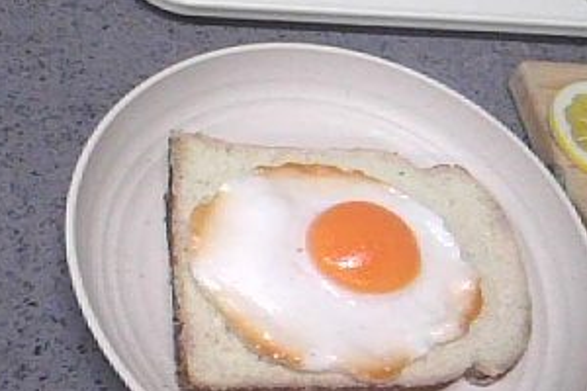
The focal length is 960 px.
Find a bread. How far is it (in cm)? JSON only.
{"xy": [216, 364], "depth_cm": 31.1}
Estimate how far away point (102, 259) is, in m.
0.334
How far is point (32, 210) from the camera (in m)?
0.353
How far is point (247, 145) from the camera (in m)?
0.368
